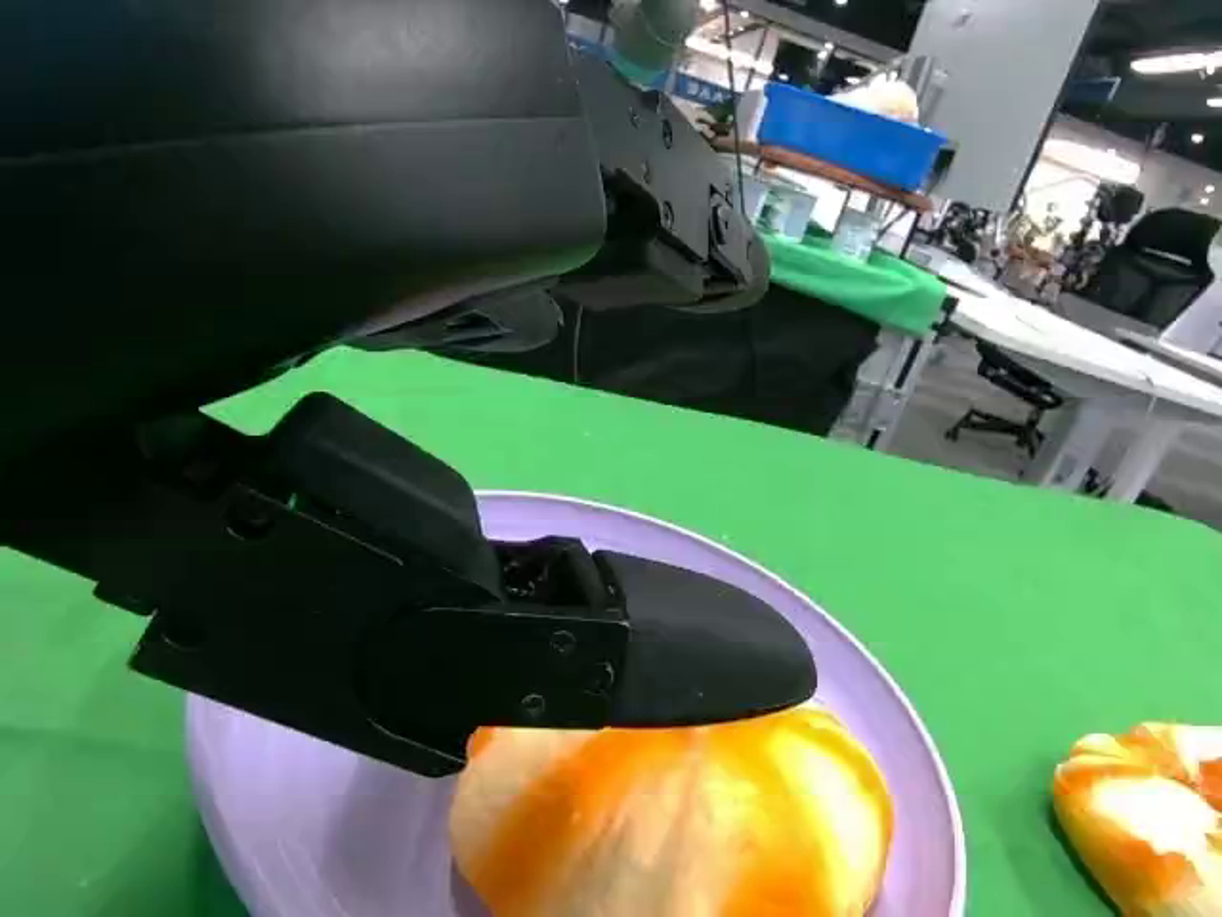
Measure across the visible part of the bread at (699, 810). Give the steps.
Actual span ≈ 9.8 cm
Edges: (451, 810), (892, 810)
Apparent span = 892 - 451 = 441 px
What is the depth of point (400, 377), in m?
0.428
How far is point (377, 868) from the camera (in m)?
0.161
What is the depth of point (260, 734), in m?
0.175
